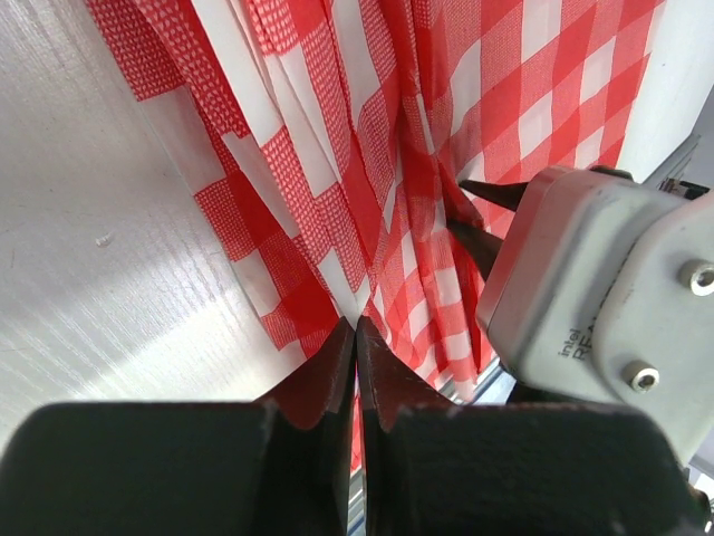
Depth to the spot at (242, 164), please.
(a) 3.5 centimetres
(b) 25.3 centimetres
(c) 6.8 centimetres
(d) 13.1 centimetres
(d) 13.1 centimetres
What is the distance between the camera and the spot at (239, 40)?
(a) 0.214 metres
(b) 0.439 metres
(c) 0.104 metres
(c) 0.104 metres
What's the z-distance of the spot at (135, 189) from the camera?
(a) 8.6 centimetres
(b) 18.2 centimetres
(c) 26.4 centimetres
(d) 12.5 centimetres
(d) 12.5 centimetres
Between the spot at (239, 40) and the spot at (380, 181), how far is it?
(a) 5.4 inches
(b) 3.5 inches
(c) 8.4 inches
(b) 3.5 inches
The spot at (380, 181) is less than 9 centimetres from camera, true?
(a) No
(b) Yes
(a) No
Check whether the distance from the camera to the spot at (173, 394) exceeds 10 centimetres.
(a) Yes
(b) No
(a) Yes
